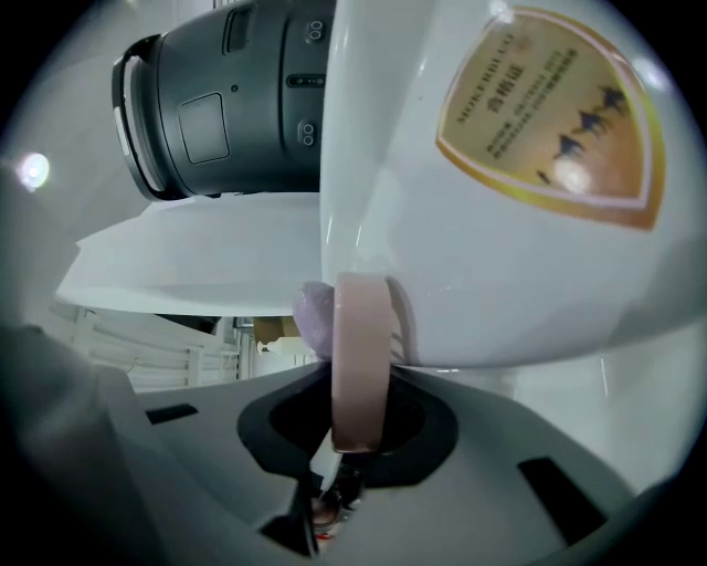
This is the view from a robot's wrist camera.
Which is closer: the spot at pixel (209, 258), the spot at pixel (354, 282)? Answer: Closer: the spot at pixel (354, 282)
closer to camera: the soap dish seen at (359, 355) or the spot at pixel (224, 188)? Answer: The soap dish seen at (359, 355) is in front.
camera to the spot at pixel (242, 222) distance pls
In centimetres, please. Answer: The camera is 30.5 centimeters from the spot at pixel (242, 222).
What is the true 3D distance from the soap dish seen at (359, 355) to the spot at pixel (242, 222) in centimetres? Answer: Around 37.2 centimeters, point to point.
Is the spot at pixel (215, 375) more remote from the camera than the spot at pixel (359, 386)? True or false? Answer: true
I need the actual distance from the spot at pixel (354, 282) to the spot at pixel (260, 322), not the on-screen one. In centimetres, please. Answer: ~139.0 centimeters
